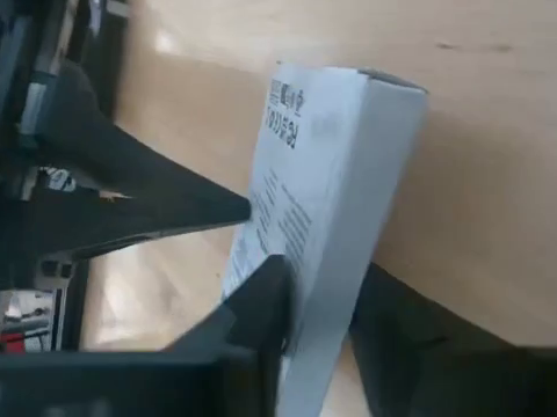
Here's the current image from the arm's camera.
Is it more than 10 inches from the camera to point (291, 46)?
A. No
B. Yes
A
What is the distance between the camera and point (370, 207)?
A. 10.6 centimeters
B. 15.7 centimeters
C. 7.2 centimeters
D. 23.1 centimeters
C
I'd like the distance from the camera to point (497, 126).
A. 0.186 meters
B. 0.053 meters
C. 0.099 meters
C
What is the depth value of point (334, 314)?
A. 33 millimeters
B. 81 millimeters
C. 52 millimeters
B
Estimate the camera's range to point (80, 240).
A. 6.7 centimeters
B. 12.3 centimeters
B
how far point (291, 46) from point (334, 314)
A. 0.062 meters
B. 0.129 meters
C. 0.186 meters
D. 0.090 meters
B
